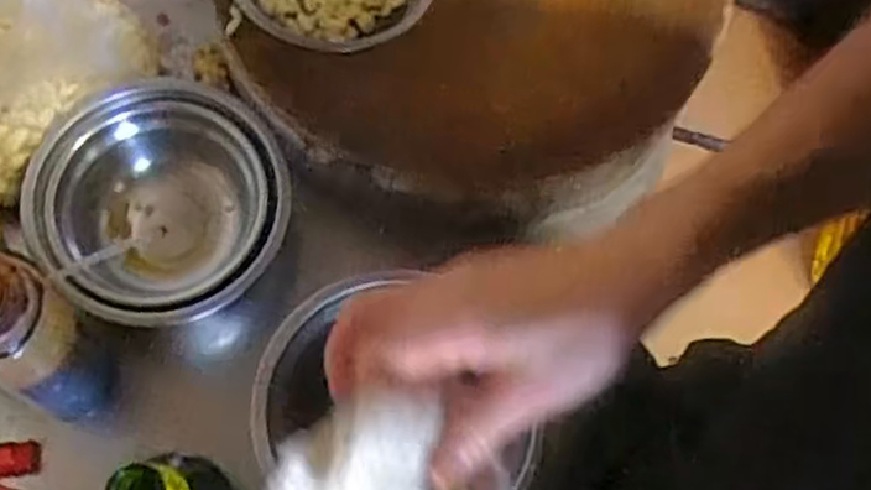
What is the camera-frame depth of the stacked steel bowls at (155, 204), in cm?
69.0
